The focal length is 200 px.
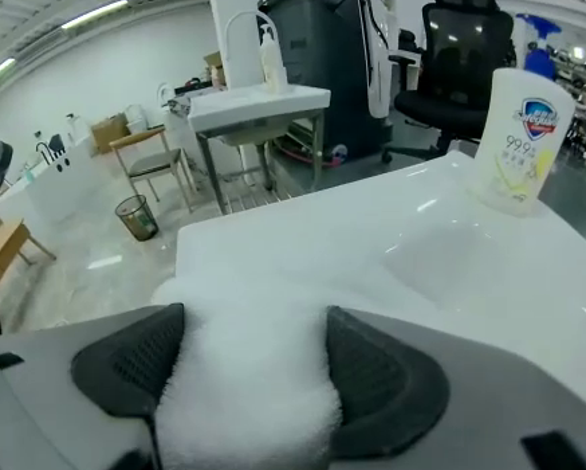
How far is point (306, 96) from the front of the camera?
57.5 centimetres

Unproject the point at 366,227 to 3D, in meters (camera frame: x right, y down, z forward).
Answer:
(0.065, -0.006, 0.178)

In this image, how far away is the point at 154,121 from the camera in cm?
341.1

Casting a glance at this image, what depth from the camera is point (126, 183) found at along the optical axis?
1.882 meters

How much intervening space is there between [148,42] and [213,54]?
2553 mm

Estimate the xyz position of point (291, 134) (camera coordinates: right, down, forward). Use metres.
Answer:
(0.006, -0.472, 0.893)

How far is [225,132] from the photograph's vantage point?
55.5 centimetres

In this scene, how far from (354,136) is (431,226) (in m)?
1.182

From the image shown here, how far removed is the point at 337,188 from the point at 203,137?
1.693ft

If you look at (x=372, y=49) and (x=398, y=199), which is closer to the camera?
(x=398, y=199)

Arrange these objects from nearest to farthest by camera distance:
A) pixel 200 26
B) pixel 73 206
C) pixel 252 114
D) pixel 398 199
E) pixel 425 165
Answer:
pixel 398 199 → pixel 425 165 → pixel 252 114 → pixel 73 206 → pixel 200 26

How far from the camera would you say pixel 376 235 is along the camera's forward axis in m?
0.172

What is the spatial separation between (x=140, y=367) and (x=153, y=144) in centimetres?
417.3

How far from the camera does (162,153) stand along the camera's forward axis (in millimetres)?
1281

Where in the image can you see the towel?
(250, 406)

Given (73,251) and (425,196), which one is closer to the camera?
(425,196)

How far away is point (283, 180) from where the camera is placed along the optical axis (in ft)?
4.167

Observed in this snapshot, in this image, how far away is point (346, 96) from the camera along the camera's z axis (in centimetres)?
97.9
